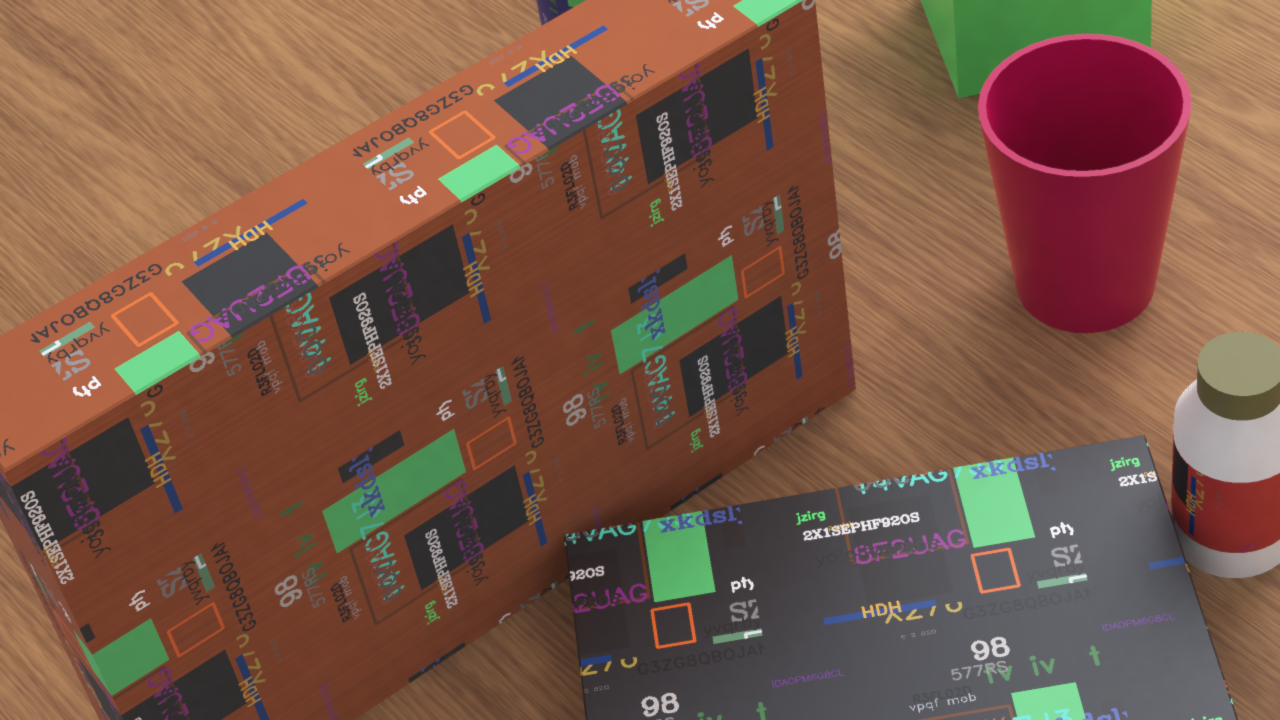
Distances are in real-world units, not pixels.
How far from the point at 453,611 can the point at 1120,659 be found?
244mm

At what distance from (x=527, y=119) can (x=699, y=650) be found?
8.03 inches

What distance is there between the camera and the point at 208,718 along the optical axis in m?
0.918

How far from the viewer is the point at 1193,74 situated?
1.144 m

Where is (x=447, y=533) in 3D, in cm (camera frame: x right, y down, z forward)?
(-6.9, 6.2, 94.0)

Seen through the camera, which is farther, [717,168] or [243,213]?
[717,168]

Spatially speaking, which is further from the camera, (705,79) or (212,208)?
(212,208)

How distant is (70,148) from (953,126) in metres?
0.406

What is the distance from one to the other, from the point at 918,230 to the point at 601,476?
0.678 feet

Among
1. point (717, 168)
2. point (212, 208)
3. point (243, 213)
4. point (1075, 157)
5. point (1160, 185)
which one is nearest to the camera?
point (243, 213)

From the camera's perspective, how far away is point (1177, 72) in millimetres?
1002

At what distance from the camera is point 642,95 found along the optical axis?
2.862ft

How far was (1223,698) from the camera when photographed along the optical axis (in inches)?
35.18

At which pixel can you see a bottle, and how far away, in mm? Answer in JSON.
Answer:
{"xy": [1229, 458], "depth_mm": 914}

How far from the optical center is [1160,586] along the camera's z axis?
0.929m

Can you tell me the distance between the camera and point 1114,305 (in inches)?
40.86

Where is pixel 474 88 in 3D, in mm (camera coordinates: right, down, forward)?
(-56, -92, 885)

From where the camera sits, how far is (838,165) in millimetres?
1135
